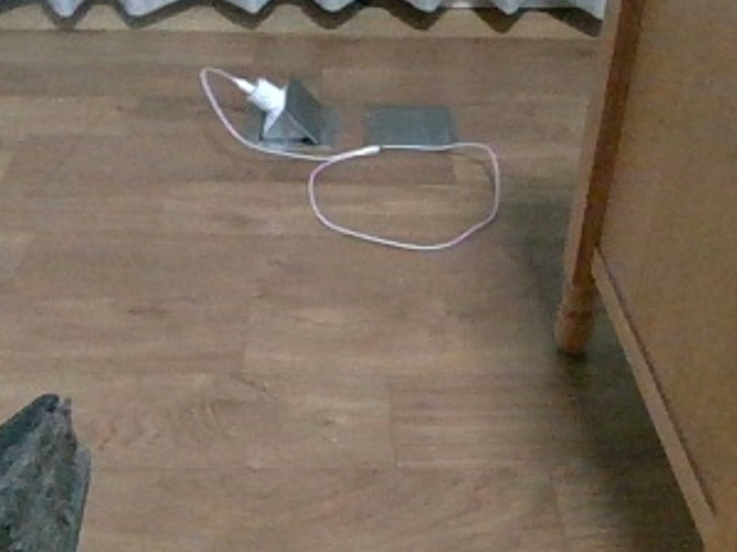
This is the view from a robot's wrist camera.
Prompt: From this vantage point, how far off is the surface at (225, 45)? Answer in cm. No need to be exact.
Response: 154

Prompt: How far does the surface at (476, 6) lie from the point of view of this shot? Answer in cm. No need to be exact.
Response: 168

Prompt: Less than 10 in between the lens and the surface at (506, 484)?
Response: No

